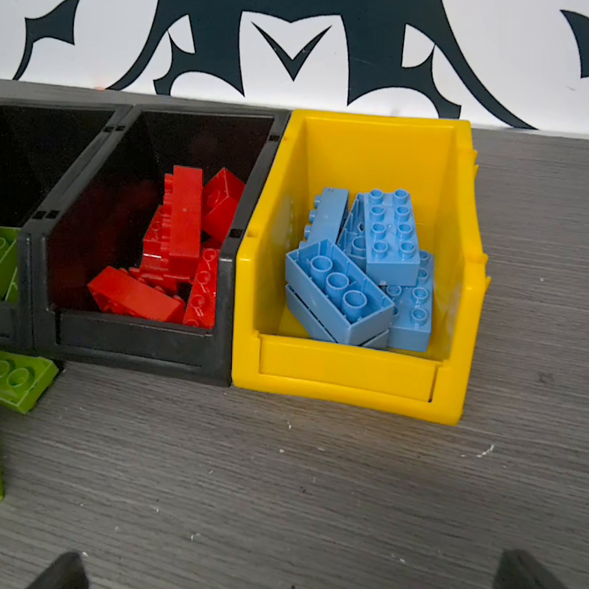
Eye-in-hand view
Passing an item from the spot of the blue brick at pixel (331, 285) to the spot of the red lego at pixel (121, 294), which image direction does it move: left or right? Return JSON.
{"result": "left"}
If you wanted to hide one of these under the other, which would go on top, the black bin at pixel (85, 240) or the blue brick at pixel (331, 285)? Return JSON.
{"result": "the black bin"}
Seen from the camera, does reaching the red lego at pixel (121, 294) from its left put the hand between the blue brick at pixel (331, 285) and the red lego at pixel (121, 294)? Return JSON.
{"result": "no"}
